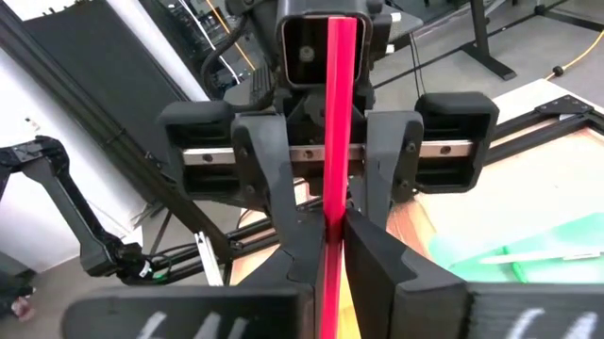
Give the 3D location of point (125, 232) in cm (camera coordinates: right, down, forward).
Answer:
(-175.7, 59.6, 290.7)

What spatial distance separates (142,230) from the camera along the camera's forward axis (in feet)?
9.975

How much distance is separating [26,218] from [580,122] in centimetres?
396.9

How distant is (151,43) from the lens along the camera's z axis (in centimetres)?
312.4

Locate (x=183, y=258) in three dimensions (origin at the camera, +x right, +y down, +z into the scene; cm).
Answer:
(-30.9, 21.9, 75.3)

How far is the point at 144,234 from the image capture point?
2934 millimetres

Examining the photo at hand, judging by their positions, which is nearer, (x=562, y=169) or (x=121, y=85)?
(x=562, y=169)

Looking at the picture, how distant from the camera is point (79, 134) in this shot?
2672mm

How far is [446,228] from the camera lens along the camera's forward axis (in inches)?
19.99

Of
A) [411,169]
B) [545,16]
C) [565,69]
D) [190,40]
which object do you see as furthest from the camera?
[190,40]

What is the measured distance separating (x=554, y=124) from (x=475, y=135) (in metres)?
0.507

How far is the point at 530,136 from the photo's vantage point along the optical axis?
0.551 m

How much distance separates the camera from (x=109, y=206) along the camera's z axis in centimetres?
284.2

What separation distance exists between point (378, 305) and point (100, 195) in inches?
131.55

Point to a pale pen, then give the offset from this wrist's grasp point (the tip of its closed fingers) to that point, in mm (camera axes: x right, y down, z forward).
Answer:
(542, 253), offset (307, 95, 301)

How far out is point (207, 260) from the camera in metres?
0.615

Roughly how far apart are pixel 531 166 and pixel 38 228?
393.0 centimetres

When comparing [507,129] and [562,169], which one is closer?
[562,169]
